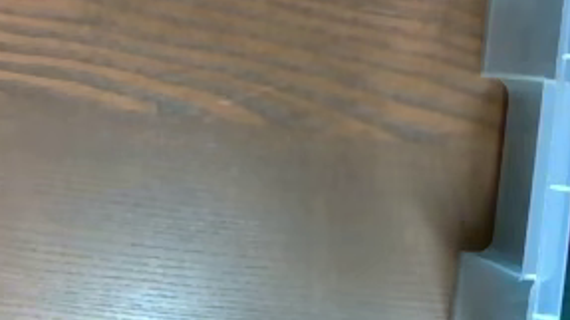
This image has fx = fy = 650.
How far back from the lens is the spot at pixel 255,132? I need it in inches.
It's about 14.2 inches away.
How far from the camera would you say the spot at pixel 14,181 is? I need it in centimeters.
Depth: 35.2 centimeters.
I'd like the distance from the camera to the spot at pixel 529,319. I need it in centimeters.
I'd say 24.8 centimeters.
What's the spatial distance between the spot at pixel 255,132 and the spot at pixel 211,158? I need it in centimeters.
2.8 centimeters or so.
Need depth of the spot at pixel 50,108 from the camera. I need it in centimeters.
Estimated at 35.1 centimeters.
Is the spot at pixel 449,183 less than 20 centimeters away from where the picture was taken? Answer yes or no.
no
